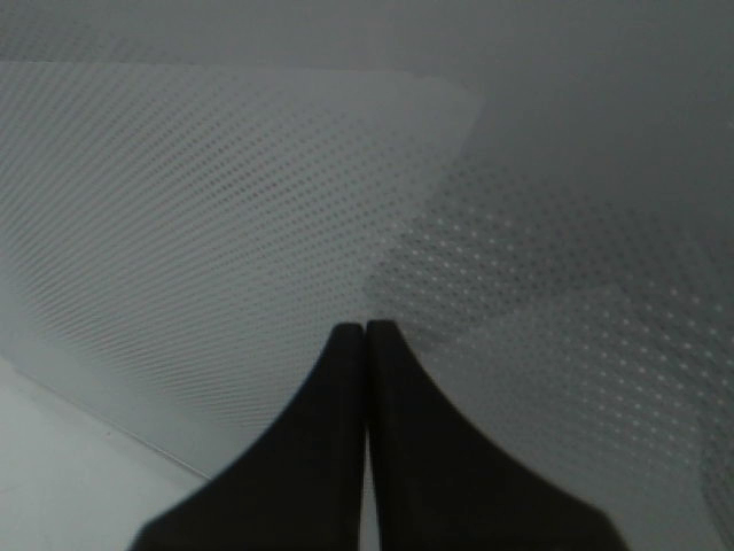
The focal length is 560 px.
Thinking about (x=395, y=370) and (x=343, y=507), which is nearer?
(x=343, y=507)

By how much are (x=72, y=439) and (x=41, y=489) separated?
0.97 inches

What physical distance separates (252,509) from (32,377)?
0.28m

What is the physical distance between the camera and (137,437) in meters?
0.27

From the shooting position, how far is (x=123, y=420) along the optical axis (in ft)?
0.90

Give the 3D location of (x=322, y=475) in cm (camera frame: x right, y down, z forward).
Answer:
(-0.5, 2.7, 6.8)

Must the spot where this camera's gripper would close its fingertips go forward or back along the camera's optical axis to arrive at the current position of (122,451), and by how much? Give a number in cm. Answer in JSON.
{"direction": "forward", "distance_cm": 14.5}

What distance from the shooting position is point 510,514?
5.7 cm

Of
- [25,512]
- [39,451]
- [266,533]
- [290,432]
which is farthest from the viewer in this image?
[39,451]

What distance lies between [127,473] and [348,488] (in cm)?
23.1

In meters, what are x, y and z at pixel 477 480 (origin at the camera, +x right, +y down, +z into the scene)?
(0.013, 0.026, 0.065)

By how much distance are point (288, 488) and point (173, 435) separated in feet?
0.71

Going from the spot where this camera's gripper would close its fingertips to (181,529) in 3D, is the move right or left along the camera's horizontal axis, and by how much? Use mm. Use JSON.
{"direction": "left", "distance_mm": 18}

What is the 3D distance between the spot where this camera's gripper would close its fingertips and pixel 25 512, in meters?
0.21

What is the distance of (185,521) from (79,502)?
0.763ft

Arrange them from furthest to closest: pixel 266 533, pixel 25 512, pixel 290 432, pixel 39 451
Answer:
pixel 39 451 → pixel 25 512 → pixel 290 432 → pixel 266 533

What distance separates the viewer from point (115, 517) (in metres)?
0.24

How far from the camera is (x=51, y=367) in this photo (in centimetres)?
27.3

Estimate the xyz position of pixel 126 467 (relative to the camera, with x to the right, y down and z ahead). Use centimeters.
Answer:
(-10.8, 9.9, 26.0)

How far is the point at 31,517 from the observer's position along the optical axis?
0.24m

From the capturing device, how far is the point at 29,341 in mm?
266

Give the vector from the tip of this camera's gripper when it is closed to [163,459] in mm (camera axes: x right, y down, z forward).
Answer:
(-93, 65, 143)

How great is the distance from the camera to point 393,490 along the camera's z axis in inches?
2.63

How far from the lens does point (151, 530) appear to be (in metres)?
0.06

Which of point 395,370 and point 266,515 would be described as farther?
point 395,370

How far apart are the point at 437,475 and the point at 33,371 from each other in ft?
0.91

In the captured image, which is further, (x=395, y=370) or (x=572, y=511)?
(x=395, y=370)
